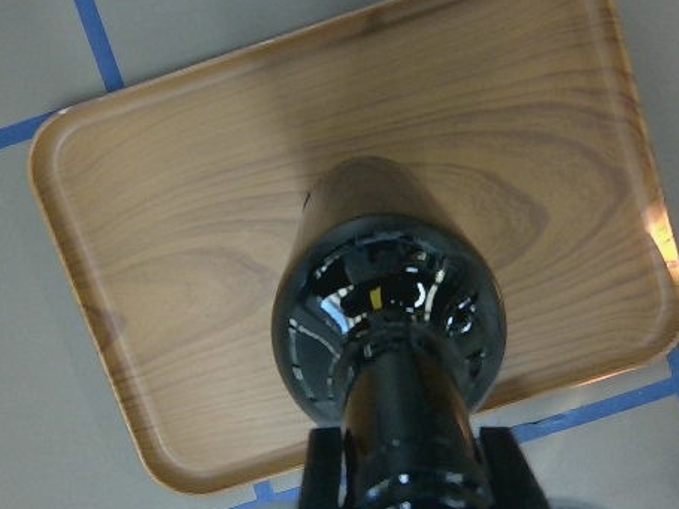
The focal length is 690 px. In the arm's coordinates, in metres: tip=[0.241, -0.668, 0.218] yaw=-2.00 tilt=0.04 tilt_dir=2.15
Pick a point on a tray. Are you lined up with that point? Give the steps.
Tray: pixel (487, 79)
Going straight down, the gripper lands at: (409, 471)
Offset right in the image: about 0.051 m
Offset up in the image: about 0.103 m
Image right, in the arm's axes = (cos(yaw), sin(yaw)) = (cos(-2.00), sin(-2.00)) = (-0.416, -0.909)
Image up, in the arm's axes = (-sin(yaw), cos(yaw)) = (0.909, -0.416)
Move = offset right * image right + offset up * image up = 0.051 * (-0.416, -0.909) + 0.103 * (0.909, -0.416) = (0.072, -0.089) m
Goal = tip + move = (0.241, -0.668) + (0.072, -0.089) = (0.313, -0.757) m
Distance to move = sqrt(0.072^2 + (-0.089)^2) = 0.114 m
Lined up (within 0.02 m)? 0.114 >= 0.02, so no
